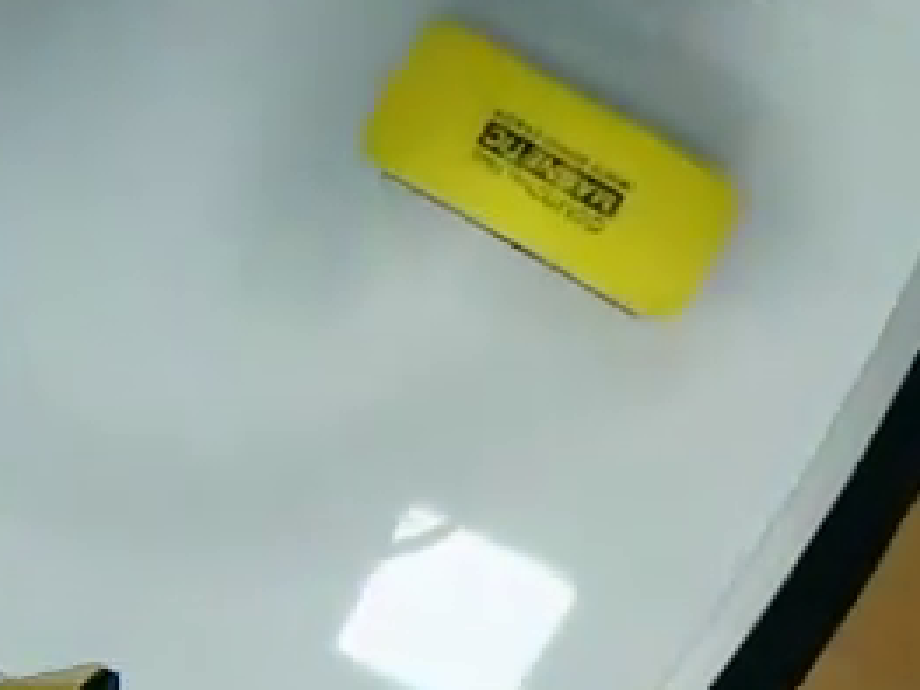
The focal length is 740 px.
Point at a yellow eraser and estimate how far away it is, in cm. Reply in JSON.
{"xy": [477, 131], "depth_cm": 20.9}
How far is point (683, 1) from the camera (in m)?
0.23
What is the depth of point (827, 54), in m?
0.24
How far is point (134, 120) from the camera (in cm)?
22.3
